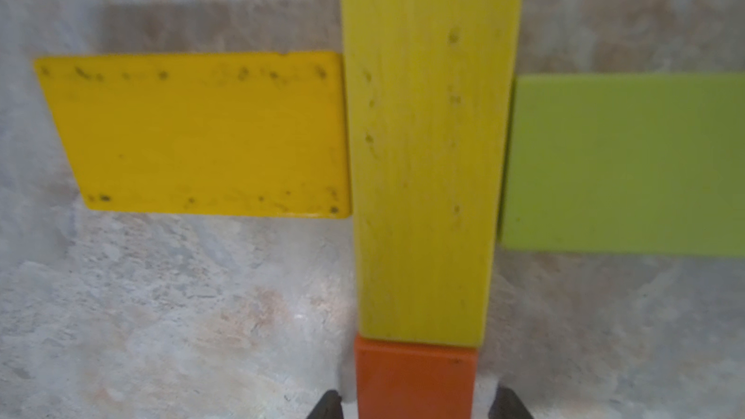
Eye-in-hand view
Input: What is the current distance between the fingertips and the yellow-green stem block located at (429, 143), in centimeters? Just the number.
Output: 7.3
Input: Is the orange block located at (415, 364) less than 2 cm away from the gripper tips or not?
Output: Nope
